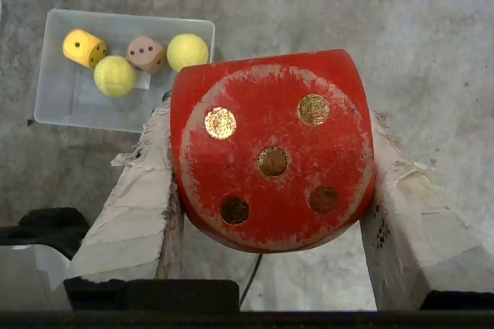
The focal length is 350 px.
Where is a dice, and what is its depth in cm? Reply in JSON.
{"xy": [146, 50], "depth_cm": 55.9}
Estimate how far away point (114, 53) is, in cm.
61.3
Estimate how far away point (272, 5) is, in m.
0.601
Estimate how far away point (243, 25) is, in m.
0.602
